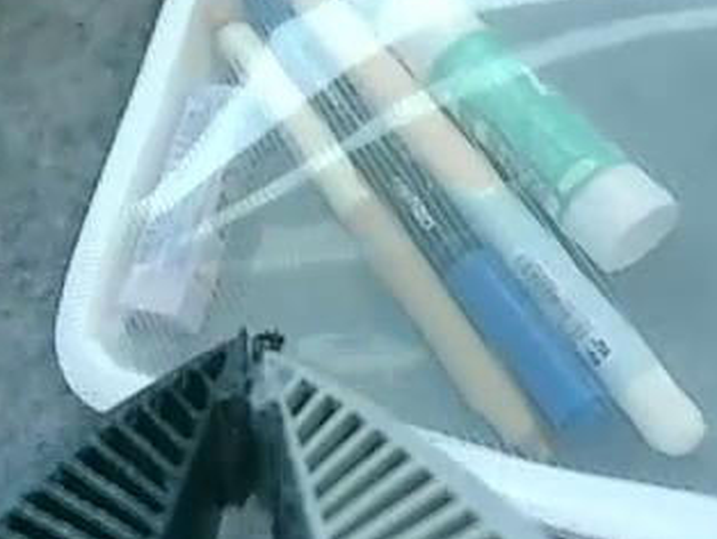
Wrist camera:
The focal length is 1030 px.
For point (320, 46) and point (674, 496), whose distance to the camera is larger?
Point (320, 46).
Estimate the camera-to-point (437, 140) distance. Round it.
26 cm.
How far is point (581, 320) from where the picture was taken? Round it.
23 cm.
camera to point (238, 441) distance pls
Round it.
13 cm.
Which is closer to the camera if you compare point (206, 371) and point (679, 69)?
Point (206, 371).
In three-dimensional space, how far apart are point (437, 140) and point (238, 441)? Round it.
14 cm.
